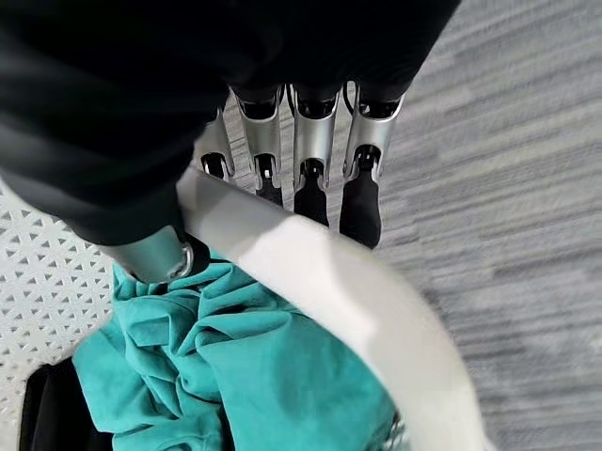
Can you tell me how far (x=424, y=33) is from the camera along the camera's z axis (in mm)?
66

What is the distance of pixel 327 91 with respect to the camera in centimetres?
8.5

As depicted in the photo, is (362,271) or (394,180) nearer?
(362,271)

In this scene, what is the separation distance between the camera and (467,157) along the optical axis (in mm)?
582

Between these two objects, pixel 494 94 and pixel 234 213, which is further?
pixel 494 94

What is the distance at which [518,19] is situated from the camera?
59.1cm

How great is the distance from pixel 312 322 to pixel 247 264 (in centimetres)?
5.6

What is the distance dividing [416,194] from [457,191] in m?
0.07

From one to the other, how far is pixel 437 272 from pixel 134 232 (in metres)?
0.59

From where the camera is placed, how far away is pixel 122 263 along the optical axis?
0.08 m

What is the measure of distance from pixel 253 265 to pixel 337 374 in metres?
0.07

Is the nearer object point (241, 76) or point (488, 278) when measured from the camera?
point (241, 76)

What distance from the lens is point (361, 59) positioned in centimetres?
7.1

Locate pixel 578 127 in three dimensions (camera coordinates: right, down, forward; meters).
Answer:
(0.519, -0.200, 0.521)

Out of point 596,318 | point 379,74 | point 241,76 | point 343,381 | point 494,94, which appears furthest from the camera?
point 494,94

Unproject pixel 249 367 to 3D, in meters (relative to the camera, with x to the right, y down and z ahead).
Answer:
(-0.017, 0.058, 0.134)

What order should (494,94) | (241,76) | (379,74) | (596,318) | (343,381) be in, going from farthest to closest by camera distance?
(494,94)
(596,318)
(343,381)
(379,74)
(241,76)

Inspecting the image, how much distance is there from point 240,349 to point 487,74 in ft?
2.41

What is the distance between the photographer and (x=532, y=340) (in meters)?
0.49

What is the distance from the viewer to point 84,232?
0.217 ft

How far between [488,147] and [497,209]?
125mm

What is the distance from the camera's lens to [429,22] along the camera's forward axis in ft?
0.21

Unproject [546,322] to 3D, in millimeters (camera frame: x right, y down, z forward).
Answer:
(431, 138, 491)
